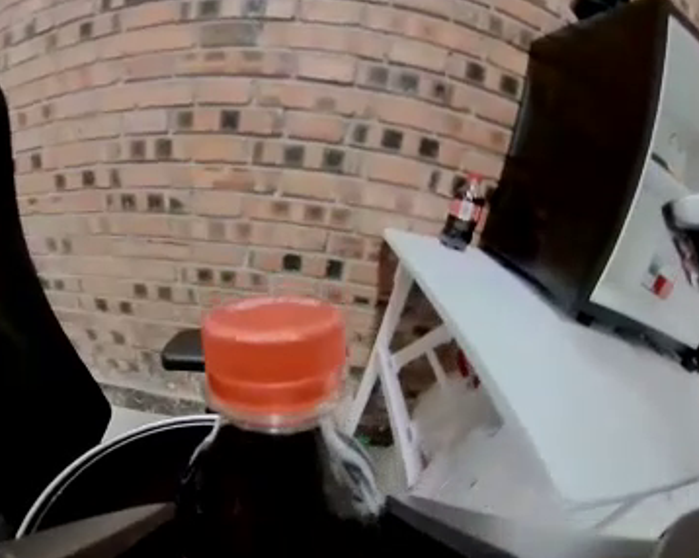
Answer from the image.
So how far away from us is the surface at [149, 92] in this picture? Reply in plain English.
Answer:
50.3 centimetres from the camera.
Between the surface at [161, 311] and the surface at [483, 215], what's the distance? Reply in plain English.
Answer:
About 82.6 centimetres.
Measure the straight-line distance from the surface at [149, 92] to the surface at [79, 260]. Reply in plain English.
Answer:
Estimated: 46.5 centimetres.
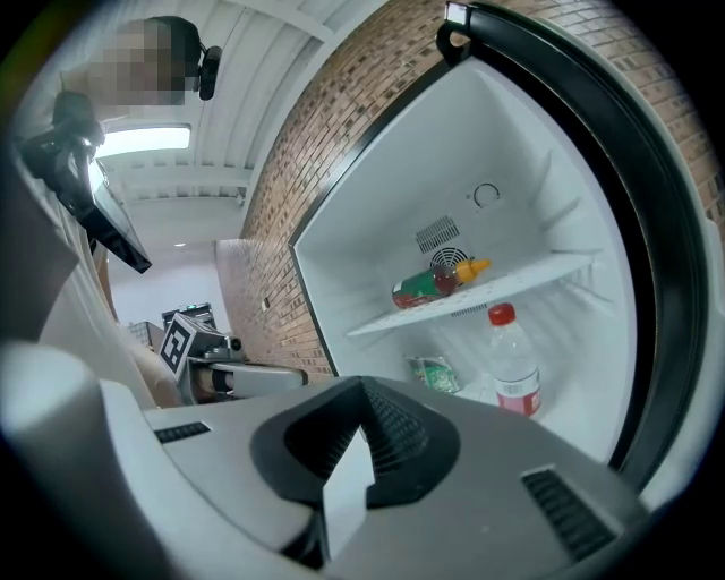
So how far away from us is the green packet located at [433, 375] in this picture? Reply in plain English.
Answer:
31.7 centimetres from the camera.
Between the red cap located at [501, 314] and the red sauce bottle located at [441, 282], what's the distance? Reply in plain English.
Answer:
About 9.9 centimetres.
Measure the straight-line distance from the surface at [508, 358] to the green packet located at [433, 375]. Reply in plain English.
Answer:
Estimated: 18.9 centimetres.
